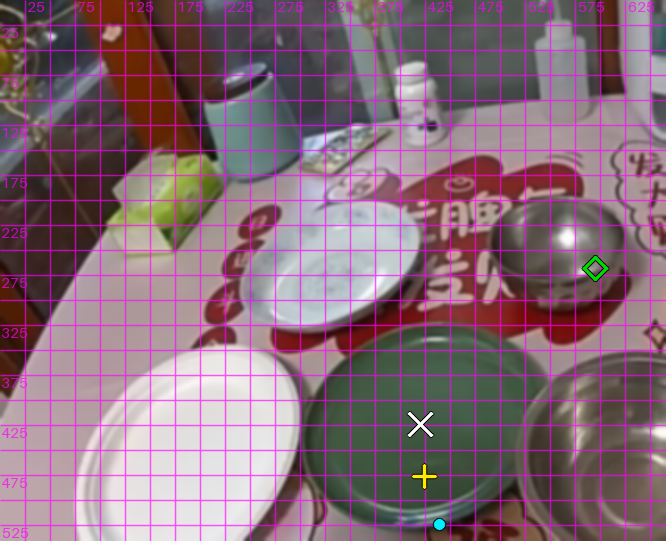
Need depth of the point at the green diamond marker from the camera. In this image, the depth of the point at the green diamond marker is roughly 44.6 centimetres.
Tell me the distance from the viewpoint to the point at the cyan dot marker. Measured from the camera, the point at the cyan dot marker is 36.4 centimetres away.
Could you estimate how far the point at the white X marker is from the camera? Seen from the camera, the point at the white X marker lies at a depth of 42.4 centimetres.
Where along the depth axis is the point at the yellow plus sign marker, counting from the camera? The distance from the camera to the point at the yellow plus sign marker is 39.1 centimetres.
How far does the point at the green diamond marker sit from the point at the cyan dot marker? Measured point to point, the point at the cyan dot marker and the point at the green diamond marker are 23.5 centimetres apart.
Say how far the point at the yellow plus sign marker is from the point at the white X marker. Straight-line distance, the point at the yellow plus sign marker to the point at the white X marker: 4.3 centimetres.
